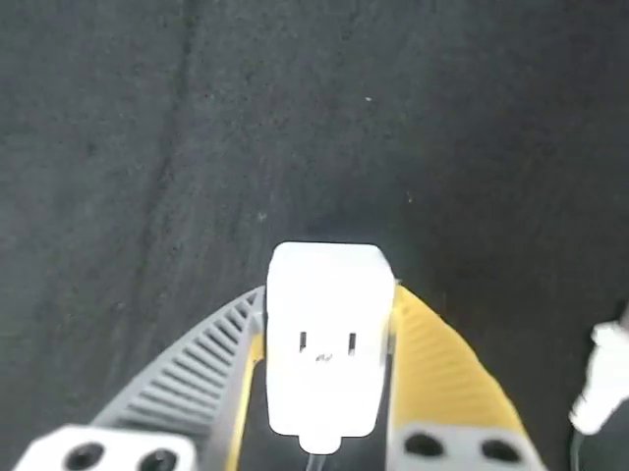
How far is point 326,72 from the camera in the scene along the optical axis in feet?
0.358

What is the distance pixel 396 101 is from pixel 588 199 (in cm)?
5.9

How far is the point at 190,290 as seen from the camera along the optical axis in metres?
0.127

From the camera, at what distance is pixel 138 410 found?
81 mm

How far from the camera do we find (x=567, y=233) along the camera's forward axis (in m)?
0.123

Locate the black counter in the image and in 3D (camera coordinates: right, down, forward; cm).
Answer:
[198,147], at (-2.7, -2.1, 11.4)

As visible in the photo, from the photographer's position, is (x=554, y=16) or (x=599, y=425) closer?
(x=554, y=16)

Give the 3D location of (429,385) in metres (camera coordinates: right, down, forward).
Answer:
(0.025, 0.030, 0.088)

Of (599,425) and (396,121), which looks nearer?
(396,121)

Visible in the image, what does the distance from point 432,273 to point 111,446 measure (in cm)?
9.0

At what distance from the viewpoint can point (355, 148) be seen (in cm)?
11.5

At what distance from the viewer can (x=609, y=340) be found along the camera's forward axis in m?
0.127

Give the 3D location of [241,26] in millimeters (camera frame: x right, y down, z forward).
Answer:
(-15, -48, 106)

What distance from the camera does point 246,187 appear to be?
4.64 inches

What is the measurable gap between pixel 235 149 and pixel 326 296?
0.144 feet

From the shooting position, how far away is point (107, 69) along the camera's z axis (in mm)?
108
